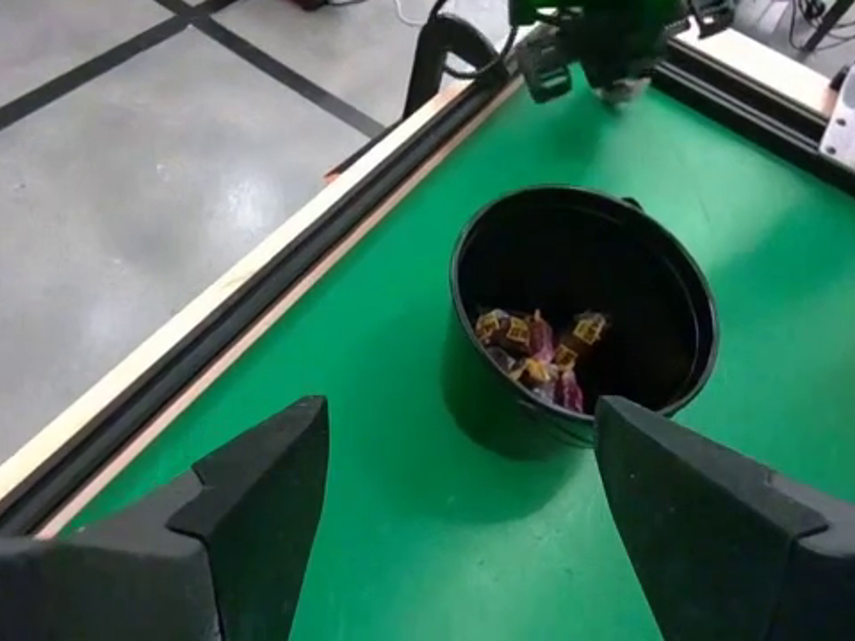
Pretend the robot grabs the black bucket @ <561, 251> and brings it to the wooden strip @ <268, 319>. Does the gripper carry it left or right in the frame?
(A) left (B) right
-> (A) left
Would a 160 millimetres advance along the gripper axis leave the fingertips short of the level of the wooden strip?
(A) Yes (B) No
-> (A) Yes
